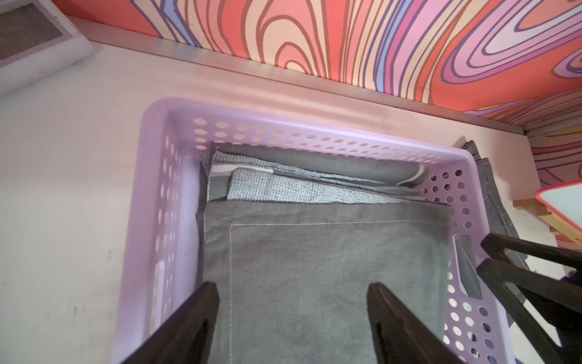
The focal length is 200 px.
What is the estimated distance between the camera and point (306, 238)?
0.630ft

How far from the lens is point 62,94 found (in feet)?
0.555

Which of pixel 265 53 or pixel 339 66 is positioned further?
pixel 339 66

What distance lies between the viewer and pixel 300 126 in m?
0.160

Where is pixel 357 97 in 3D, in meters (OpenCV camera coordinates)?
(0.107, -0.122, 0.326)

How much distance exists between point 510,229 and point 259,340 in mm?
495

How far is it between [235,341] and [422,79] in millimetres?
416

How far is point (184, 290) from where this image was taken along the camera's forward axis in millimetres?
175

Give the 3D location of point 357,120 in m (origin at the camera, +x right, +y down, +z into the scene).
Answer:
(0.100, -0.082, 0.305)

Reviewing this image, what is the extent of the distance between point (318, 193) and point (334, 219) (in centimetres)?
3.0

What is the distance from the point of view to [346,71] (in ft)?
0.996

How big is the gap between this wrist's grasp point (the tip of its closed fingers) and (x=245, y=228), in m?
0.086

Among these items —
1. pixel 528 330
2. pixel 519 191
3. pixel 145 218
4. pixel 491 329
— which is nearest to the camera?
pixel 145 218

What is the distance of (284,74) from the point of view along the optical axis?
28.1 cm

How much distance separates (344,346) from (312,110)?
24.8cm

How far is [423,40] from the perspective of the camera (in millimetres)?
267

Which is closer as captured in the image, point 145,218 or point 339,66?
point 145,218

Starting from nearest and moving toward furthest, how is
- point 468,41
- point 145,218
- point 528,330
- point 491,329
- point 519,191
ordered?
1. point 145,218
2. point 528,330
3. point 491,329
4. point 468,41
5. point 519,191

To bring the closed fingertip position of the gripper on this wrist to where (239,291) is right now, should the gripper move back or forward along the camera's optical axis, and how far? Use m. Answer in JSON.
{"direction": "forward", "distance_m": 0.066}

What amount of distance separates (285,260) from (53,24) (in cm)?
25.9

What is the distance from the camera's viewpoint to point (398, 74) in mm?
320

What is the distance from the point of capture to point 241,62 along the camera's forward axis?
0.259 meters

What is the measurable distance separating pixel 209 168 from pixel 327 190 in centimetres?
11.3

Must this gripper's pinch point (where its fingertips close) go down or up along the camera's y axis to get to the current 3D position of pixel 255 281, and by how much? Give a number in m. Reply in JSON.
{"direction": "down", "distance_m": 0.028}

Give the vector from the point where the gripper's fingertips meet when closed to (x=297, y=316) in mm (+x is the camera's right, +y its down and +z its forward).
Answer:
(5, 60, 80)

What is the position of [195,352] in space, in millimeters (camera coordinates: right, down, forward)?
(-38, 64, 80)
